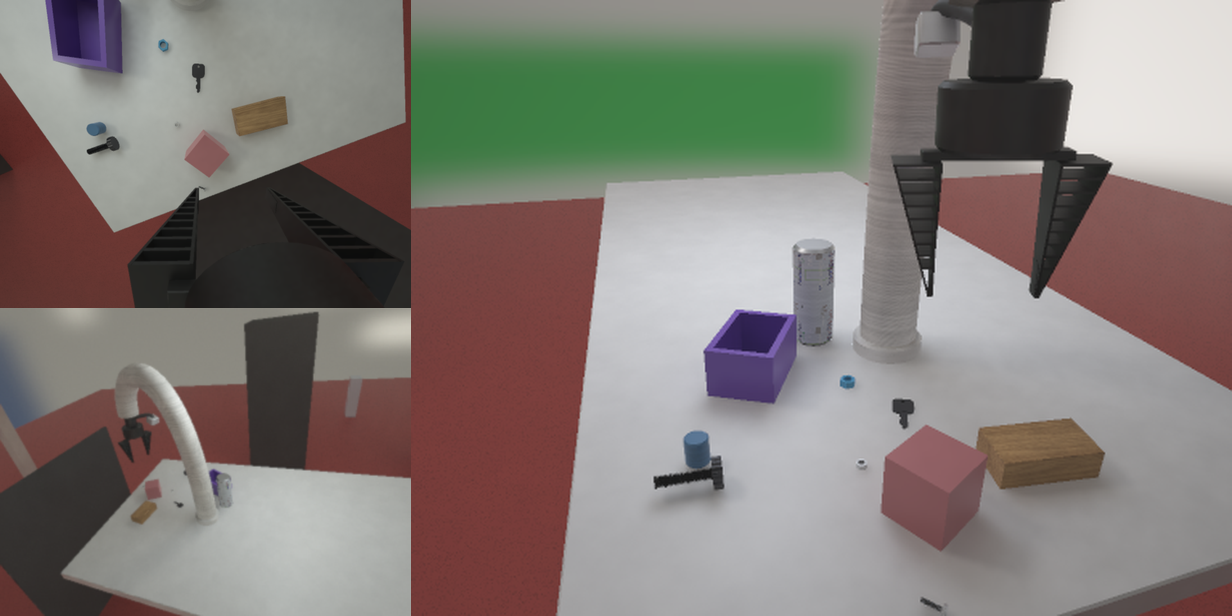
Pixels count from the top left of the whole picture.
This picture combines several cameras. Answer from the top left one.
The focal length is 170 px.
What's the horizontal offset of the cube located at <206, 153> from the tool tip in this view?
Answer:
2.4 cm to the left
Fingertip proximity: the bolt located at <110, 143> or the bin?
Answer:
the bolt
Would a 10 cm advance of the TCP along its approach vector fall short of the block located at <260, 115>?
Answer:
yes
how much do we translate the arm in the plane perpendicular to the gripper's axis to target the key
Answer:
3.9 cm to the left / 14.0 cm up
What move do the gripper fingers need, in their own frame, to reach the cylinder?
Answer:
22.9 cm to the left / 4.2 cm up / 16.4 cm forward
